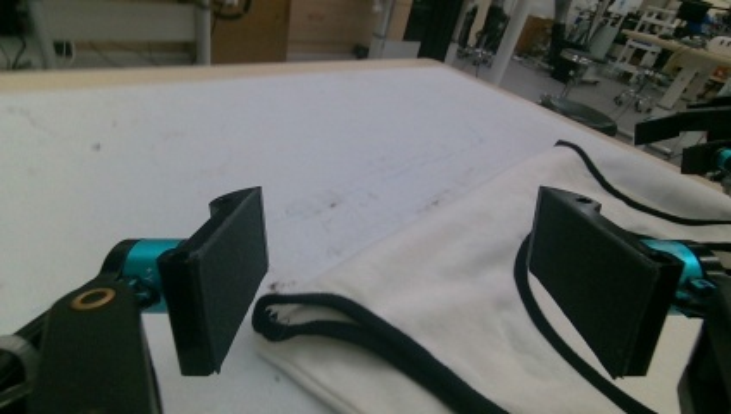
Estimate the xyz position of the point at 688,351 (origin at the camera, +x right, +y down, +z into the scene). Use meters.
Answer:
(0.174, 0.078, 0.200)

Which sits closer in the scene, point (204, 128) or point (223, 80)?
point (204, 128)

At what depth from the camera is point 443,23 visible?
1345mm

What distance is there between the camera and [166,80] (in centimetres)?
33.4

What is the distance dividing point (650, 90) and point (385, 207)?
4.341 m

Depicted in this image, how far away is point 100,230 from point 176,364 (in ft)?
0.281

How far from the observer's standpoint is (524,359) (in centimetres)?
17.2

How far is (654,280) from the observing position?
67mm

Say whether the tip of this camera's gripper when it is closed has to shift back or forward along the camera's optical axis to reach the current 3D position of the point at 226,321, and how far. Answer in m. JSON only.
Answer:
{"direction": "back", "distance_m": 0.034}

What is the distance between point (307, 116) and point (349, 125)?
0.038 m

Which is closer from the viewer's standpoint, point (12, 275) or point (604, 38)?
point (12, 275)

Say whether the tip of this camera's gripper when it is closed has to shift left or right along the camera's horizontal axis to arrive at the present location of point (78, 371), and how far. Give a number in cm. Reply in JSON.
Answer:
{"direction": "left", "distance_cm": 4.8}

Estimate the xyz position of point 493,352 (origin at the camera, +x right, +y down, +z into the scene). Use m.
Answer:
(0.059, 0.067, 0.171)

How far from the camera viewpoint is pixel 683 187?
16.33 inches

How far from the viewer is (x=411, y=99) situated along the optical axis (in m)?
0.445

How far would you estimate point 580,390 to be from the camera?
0.164 metres

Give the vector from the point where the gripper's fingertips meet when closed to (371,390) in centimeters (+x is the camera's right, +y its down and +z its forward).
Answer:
(-0.7, 6.3, 3.0)

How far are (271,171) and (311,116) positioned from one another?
0.107m

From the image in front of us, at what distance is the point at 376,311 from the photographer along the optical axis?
174 mm

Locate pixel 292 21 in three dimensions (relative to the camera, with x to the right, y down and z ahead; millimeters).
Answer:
(-482, -1216, 2443)

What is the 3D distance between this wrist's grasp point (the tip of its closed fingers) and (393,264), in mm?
94

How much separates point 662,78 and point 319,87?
4370 millimetres

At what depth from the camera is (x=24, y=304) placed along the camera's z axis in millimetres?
140

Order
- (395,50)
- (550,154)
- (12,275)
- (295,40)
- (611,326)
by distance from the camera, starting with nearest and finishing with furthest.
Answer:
(611,326)
(12,275)
(550,154)
(395,50)
(295,40)

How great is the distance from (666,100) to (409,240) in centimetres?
284.2

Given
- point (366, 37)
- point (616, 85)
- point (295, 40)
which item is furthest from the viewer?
point (616, 85)

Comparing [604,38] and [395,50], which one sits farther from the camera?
[604,38]
